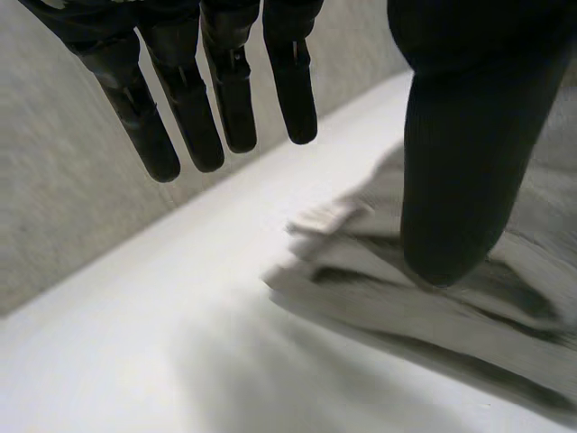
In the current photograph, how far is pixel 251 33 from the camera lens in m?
0.69

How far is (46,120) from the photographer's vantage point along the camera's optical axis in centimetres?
52.8

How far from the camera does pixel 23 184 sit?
1.717ft

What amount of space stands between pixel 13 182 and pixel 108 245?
16.2 centimetres

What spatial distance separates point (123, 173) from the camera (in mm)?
597

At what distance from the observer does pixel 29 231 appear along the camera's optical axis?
1.751 feet

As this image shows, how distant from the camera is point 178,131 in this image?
0.63 meters

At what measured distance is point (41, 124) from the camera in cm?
52.6

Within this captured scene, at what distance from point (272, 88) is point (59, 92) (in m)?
0.38

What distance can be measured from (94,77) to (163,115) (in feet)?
0.38

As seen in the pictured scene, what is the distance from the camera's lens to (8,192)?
514mm

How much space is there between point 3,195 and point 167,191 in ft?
0.77

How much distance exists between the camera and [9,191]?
515 millimetres

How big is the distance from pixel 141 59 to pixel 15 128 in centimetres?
21.7

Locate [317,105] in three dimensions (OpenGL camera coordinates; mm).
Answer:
(64, 257, -800)

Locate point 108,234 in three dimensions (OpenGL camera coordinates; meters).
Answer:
(-0.305, -0.025, -0.595)

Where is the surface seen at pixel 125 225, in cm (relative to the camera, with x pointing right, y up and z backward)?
(-28.2, -1.1, -60.9)

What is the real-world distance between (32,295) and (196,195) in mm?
306
